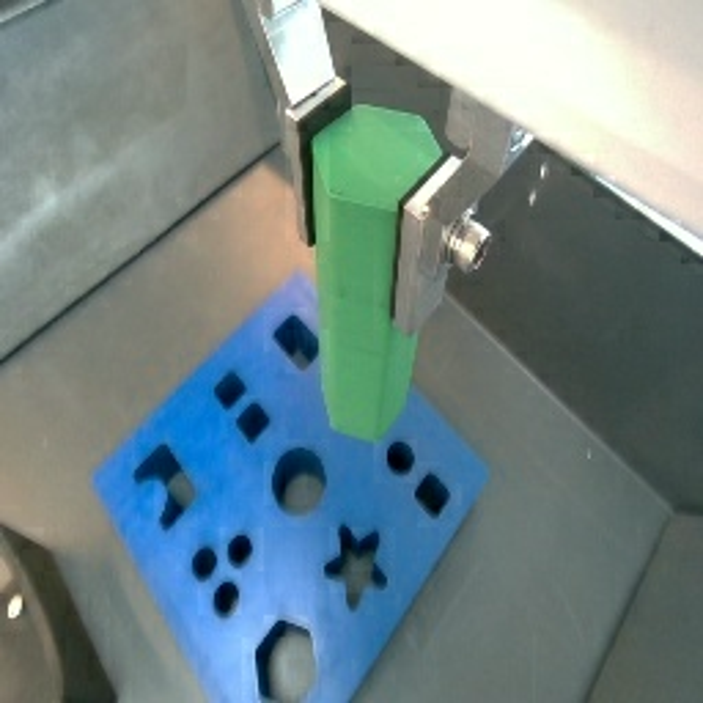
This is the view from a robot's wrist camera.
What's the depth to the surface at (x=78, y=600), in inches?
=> Its depth is about 13.9 in.
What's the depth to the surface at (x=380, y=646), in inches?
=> Its depth is about 11.6 in.
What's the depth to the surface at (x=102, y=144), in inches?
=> Its depth is about 23.1 in.
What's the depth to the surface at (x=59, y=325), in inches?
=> Its depth is about 18.3 in.
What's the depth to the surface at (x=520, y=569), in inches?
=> Its depth is about 14.2 in.
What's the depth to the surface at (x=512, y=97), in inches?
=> Its depth is about 2.9 in.
